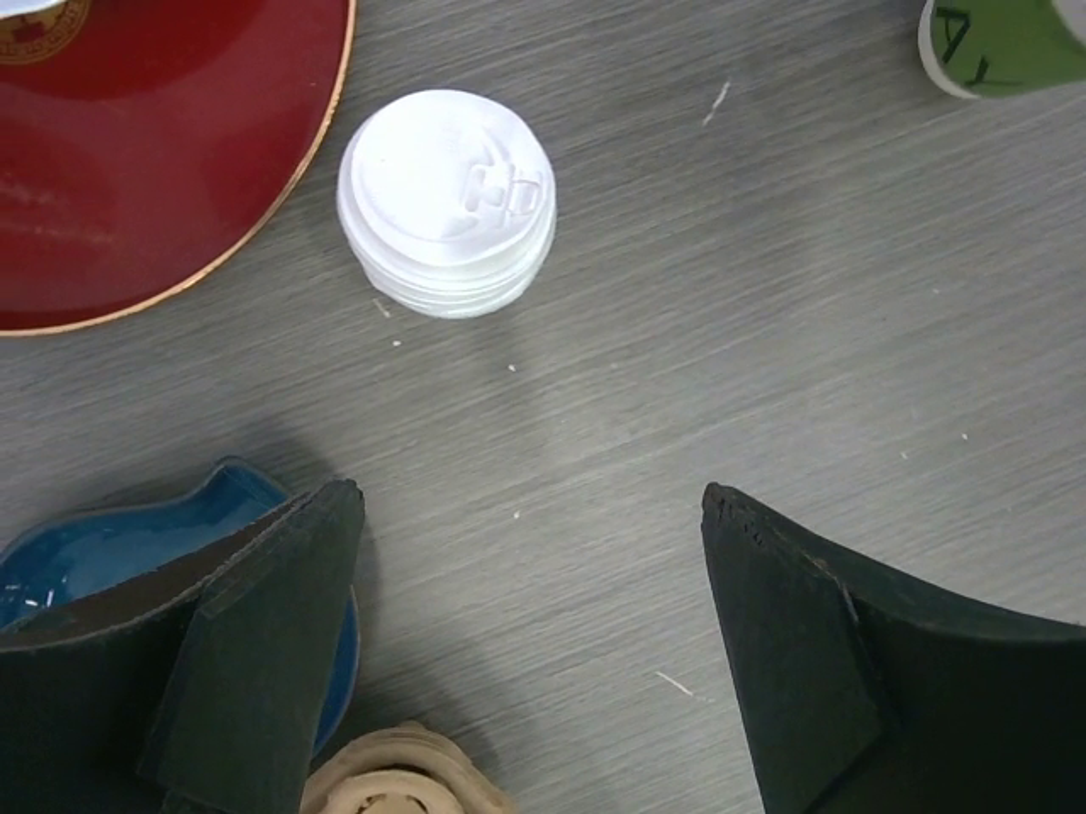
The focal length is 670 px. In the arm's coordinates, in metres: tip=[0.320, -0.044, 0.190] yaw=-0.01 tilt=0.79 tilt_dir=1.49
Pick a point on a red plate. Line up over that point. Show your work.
Red plate: pixel (163, 122)
Spot straight below the gripper: (507, 415)
Offset right in the image ≈ -0.152 m
Offset up in the image ≈ 0.132 m
Image right, in the arm's axes = (cos(yaw), sin(yaw)) = (cos(-0.01), sin(-0.01)) = (1.000, -0.010)
Image up, in the arm's axes = (-sin(yaw), cos(yaw)) = (0.010, 1.000)
Move = offset right × image right + offset up × image up = -0.152 × (1.000, -0.010) + 0.132 × (0.010, 1.000) = (-0.151, 0.134) m
Goal = tip + move = (0.320, -0.044) + (-0.151, 0.134) = (0.169, 0.090) m
Distance to move = √((-0.151)² + 0.134²) = 0.202 m
Already lined up (within 0.02 m)? 0.202 ≥ 0.02, so no
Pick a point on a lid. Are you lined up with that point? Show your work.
Lid: pixel (450, 170)
Spot straight below the gripper: (507, 415)
Offset right in the image ≈ -0.024 m
Offset up in the image ≈ 0.104 m
Image right, in the arm's axes = (cos(yaw), sin(yaw)) = (cos(-0.01), sin(-0.01)) = (1.000, -0.010)
Image up, in the arm's axes = (-sin(yaw), cos(yaw)) = (0.010, 1.000)
Move = offset right × image right + offset up × image up = -0.024 × (1.000, -0.010) + 0.104 × (0.010, 1.000) = (-0.023, 0.104) m
Goal = tip + move = (0.320, -0.044) + (-0.023, 0.104) = (0.297, 0.060) m
Distance to move = √((-0.023)² + 0.104²) = 0.107 m
Lined up (within 0.02 m)? 0.107 ≥ 0.02, so no
